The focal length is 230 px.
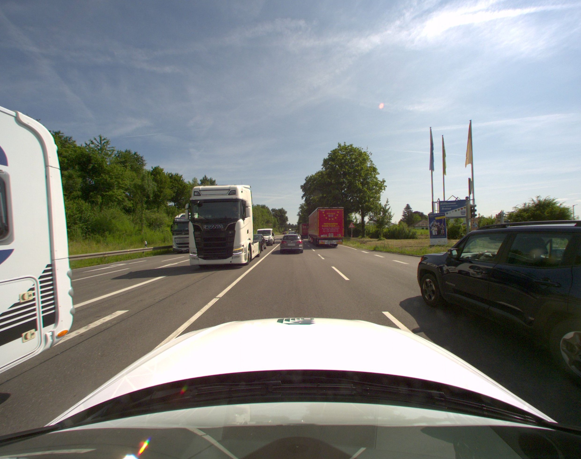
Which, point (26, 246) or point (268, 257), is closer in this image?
point (26, 246)

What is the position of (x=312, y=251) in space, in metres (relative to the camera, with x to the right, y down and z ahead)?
(1.83, 1.80, 19.24)

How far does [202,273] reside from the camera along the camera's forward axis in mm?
9060

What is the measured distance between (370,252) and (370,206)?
22.5 metres

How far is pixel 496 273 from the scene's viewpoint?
3.13m

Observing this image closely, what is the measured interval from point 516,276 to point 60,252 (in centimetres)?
521

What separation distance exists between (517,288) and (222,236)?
895 cm

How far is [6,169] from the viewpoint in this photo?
6.38ft

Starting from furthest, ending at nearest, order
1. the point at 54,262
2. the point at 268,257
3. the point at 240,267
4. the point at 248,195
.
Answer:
the point at 268,257
the point at 248,195
the point at 240,267
the point at 54,262

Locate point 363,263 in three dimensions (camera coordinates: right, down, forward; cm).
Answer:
(360, 167, 1128)

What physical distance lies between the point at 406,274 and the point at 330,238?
17.3 metres

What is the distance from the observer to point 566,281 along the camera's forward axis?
2.31m

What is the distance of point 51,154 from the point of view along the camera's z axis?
2.29 meters

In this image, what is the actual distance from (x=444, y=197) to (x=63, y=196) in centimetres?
2865

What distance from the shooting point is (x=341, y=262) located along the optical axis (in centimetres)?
1158

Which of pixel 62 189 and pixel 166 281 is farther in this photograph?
pixel 166 281

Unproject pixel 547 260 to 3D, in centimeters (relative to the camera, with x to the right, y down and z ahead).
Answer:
(318, 38, 278)

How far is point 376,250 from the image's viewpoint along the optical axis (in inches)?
716

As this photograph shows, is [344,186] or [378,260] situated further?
[344,186]

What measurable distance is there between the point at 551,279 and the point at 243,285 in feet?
19.5

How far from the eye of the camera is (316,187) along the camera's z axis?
3943cm

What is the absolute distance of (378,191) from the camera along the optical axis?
45030 millimetres

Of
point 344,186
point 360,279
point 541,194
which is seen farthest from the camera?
point 344,186
